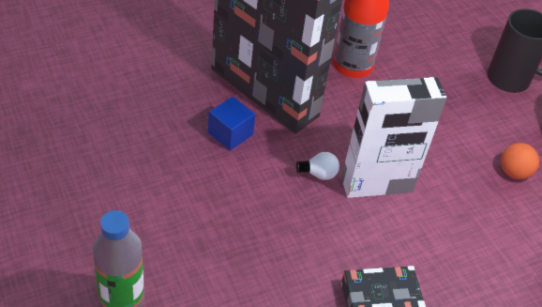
From the lens, the box at x=384, y=298 is about 995 millimetres away.
Measured from the camera, the block at x=231, y=123 is 1132 millimetres away.
From the viewpoint of this photo, the ball at x=519, y=161 is 1138 millimetres away.
